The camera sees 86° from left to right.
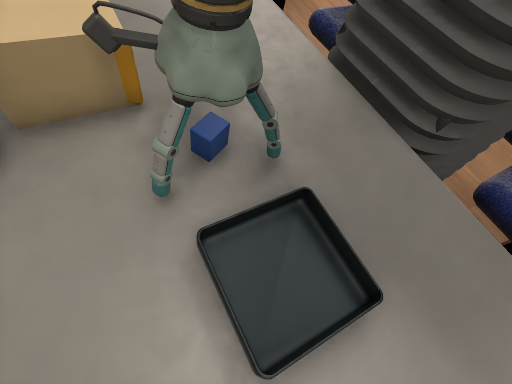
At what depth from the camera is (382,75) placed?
0.449 m

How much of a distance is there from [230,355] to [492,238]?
362 millimetres

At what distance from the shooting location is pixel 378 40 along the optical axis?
1.421ft

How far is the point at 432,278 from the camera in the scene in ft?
1.035

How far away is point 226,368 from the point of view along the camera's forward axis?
23.7cm

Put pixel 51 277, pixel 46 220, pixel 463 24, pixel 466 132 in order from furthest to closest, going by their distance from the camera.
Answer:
pixel 466 132
pixel 463 24
pixel 46 220
pixel 51 277

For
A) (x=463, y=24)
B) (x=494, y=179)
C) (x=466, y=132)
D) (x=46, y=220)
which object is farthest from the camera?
(x=494, y=179)

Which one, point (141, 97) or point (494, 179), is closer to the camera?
point (141, 97)

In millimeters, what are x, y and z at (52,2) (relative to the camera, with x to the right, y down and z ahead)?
(-215, -201, 292)

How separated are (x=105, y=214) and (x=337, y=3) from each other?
8.838 ft

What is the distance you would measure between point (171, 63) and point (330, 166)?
23.9cm

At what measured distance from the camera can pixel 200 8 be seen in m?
0.183

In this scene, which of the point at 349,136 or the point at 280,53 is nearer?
the point at 349,136

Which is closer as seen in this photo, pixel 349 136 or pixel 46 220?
pixel 46 220

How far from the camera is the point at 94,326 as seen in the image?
236mm

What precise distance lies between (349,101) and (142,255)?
1.267 feet

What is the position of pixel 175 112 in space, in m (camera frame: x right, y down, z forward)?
(-0.069, -0.068, 0.237)

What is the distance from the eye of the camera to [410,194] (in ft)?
1.229

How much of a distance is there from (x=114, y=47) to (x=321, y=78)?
13.56 inches

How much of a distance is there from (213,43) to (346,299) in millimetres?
263

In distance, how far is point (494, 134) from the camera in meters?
0.555

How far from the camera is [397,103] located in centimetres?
43.5

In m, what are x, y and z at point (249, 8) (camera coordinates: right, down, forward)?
(-0.005, -0.132, 0.199)
